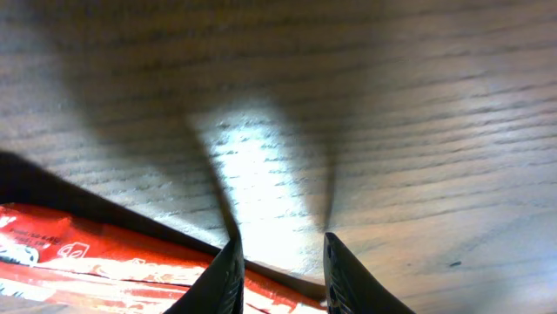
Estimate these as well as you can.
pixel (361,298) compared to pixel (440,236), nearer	Pixel (361,298)
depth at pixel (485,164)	3.7 inches
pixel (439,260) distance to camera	5.3 inches
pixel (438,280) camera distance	6.0 inches
